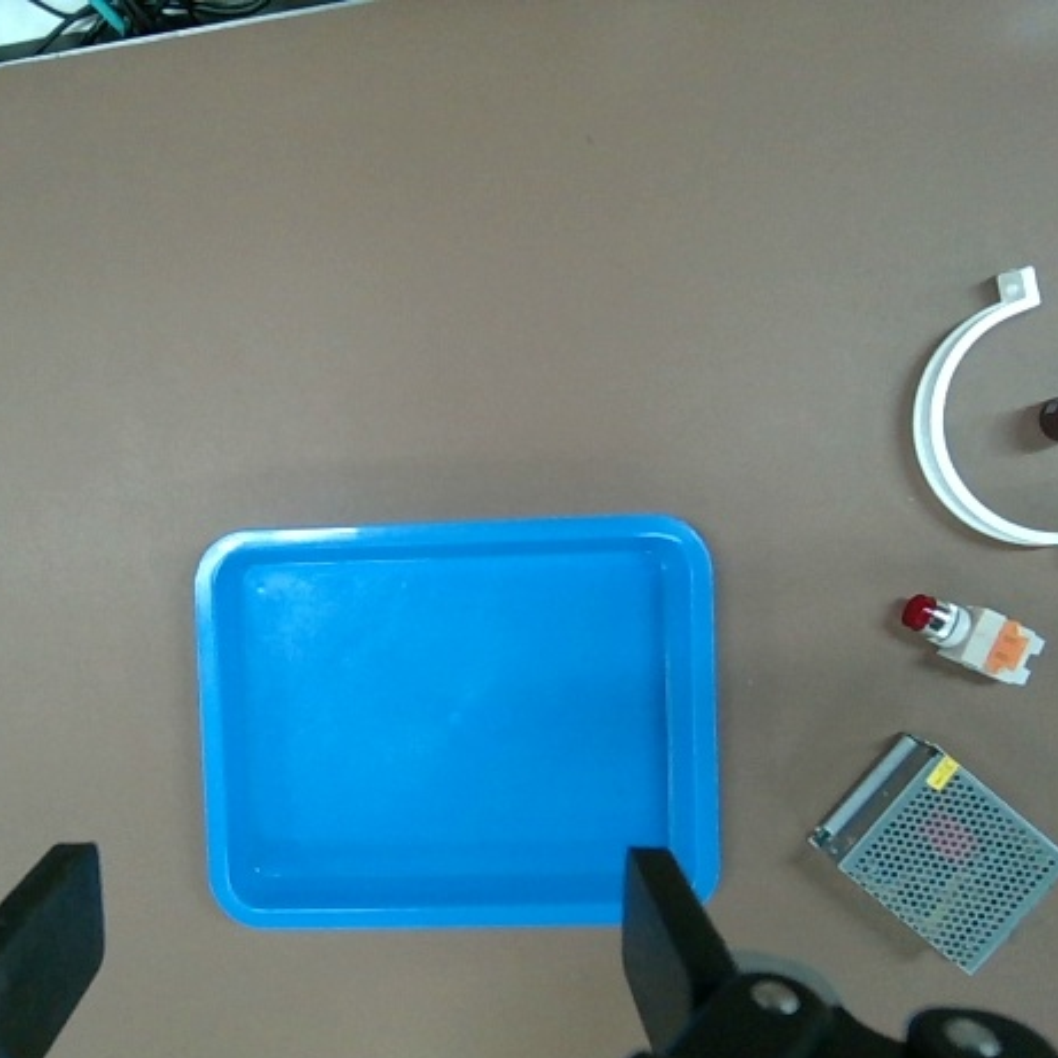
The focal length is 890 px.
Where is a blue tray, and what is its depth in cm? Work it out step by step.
Position in the image: (453, 712)
Endpoints: (203, 734), (714, 716)
Size in the image = √((714 - 203)² + (734 - 716)²) = 511 px
Real size ≈ 33.2 cm
Distance from the camera = focal length × real size / size in the image = 890 × 33.2 / 511 = 57.8 cm
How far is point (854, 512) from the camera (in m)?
0.590
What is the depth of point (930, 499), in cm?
58.8
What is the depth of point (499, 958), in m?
0.609
